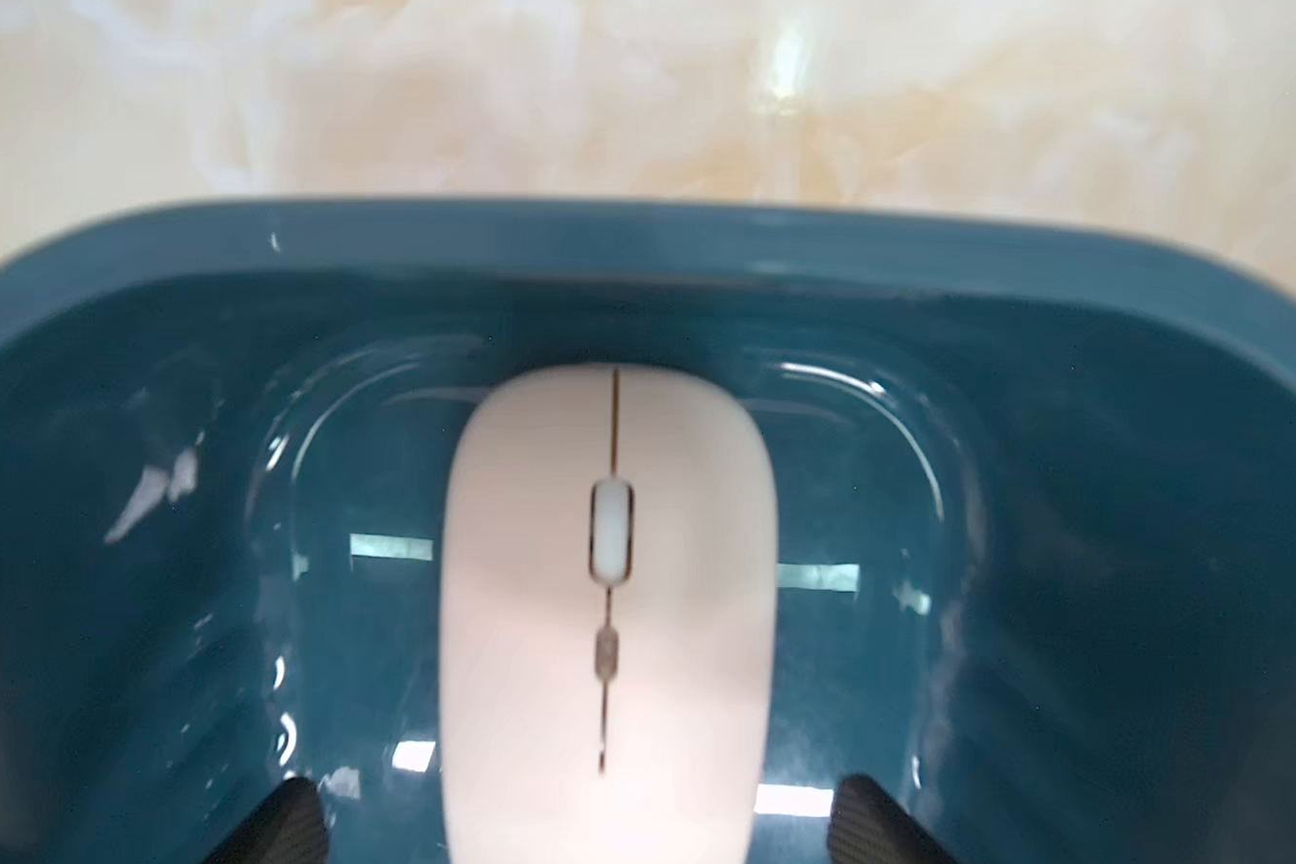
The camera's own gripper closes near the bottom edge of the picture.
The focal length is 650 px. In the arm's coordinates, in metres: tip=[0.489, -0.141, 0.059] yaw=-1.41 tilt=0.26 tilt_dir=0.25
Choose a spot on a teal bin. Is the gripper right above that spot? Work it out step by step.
Teal bin: pixel (1133, 610)
Going straight down, the gripper lands at: (584, 758)
Offset right in the image ≈ 0.076 m
Offset up in the image ≈ 0.030 m
Image right, in the arm's axes = (cos(yaw), sin(yaw)) = (cos(-1.41), sin(-1.41)) = (0.160, -0.987)
Image up, in the arm's axes = (-sin(yaw), cos(yaw)) = (0.987, 0.160)
Move = offset right * image right + offset up * image up = 0.076 * (0.160, -0.987) + 0.030 * (0.987, 0.160) = (0.042, -0.070) m
Goal = tip + move = (0.489, -0.141) + (0.042, -0.070) = (0.531, -0.211) m
Length of the move = sqrt(0.042^2 + (-0.070)^2) = 0.082 m
Lined up (within 0.02 m)? 0.082 >= 0.02, so no
